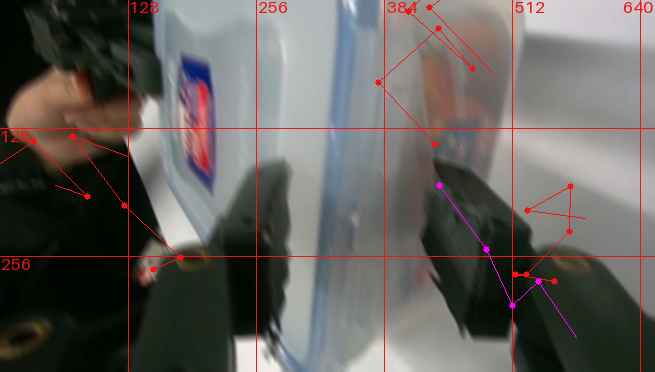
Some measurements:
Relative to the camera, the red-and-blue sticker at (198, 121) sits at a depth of 19.7cm.
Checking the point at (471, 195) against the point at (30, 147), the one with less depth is the point at (471, 195).
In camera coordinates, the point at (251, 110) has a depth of 13.9cm.
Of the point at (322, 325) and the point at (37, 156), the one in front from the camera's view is the point at (322, 325).
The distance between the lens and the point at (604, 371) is 5.0cm.
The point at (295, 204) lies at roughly 10.4cm from the camera.
